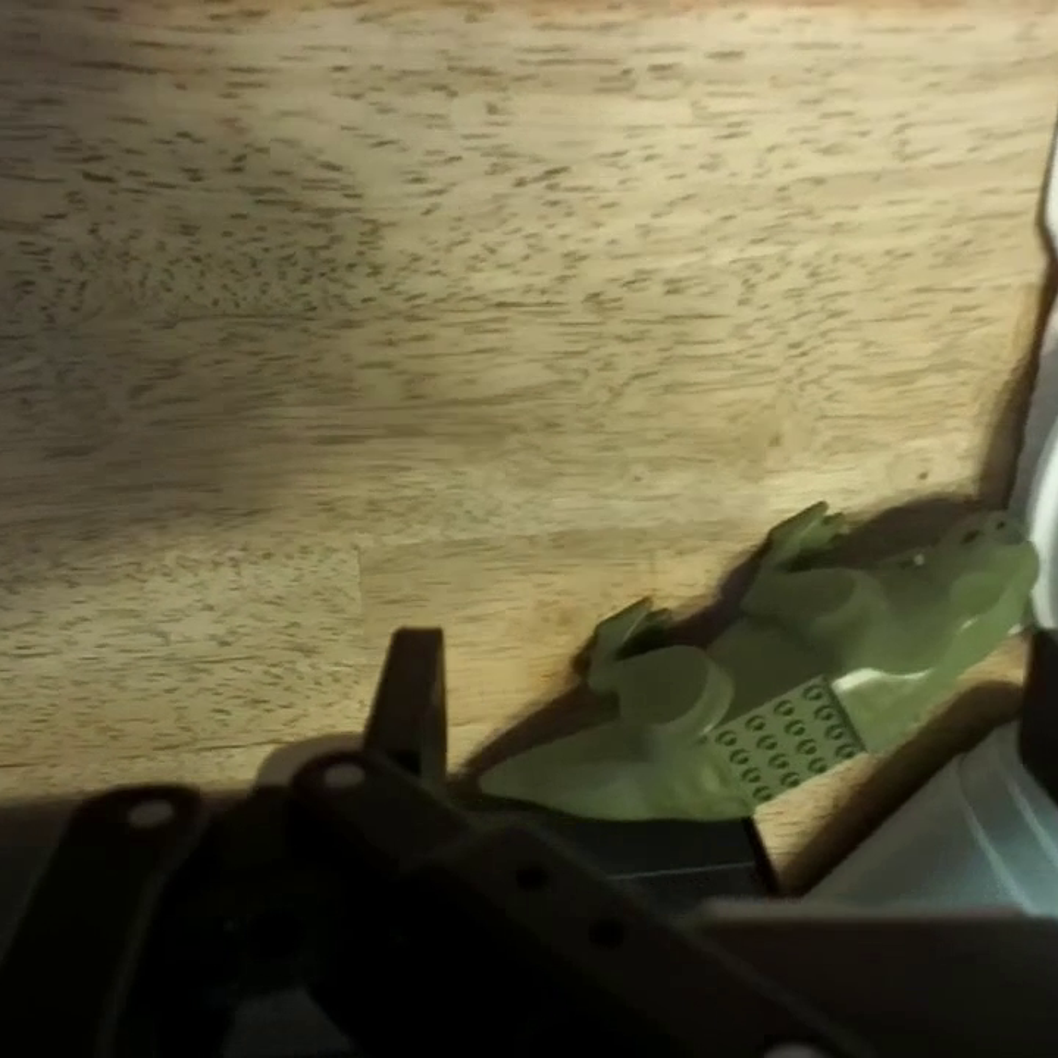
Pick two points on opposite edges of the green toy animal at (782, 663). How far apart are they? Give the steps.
True span ≈ 15.1 cm
Endpoints: (533, 801), (1022, 532)
Span in the image = √((1022 − 533)² + (801 − 532)²) = 558 px
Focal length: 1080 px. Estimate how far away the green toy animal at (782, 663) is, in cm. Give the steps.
Distance from the camera = focal length × true span ÷ span in the image = 1080 × 15.1 ÷ 558 = 29.2 cm
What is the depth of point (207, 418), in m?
0.260
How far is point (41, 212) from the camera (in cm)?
22.9
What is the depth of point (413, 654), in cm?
14.6
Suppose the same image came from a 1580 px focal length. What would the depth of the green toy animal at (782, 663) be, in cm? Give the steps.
Distance from the camera = focal length × true span ÷ span in the image = 1580 × 15.1 ÷ 558 = 42.8 cm
